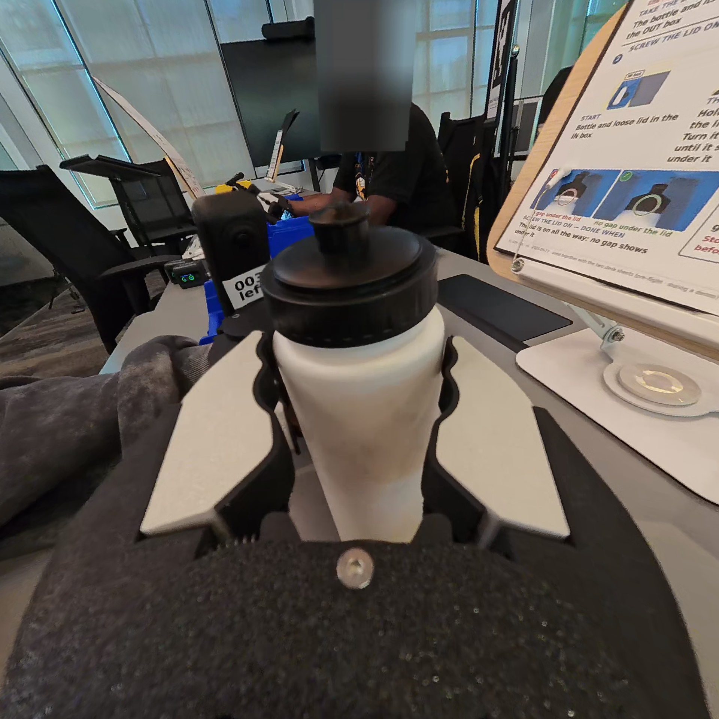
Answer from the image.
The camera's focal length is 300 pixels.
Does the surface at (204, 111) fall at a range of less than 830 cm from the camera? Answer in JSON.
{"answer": true}
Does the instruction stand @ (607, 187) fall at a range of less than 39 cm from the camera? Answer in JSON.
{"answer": true}
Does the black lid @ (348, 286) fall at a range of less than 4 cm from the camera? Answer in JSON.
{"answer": false}
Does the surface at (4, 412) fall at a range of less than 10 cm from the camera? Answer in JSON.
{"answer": false}
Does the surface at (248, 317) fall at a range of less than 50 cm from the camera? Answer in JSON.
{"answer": true}
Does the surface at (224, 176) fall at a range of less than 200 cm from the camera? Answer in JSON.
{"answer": false}
